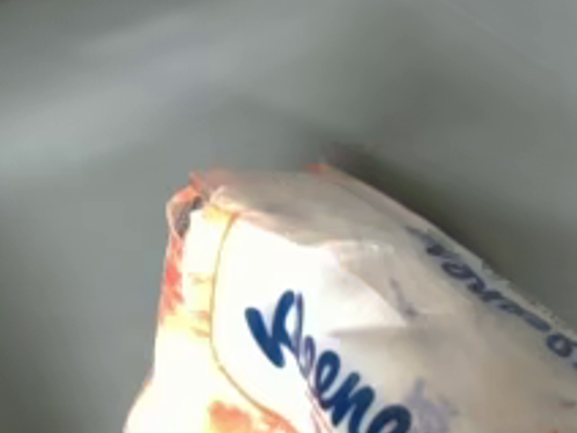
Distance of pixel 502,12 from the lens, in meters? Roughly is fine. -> 0.11
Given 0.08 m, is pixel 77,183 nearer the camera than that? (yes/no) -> no
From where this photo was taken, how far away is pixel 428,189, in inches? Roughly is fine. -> 5
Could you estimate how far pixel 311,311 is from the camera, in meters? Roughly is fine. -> 0.08
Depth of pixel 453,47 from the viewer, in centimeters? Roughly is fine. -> 11
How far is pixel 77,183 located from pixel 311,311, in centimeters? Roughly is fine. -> 5
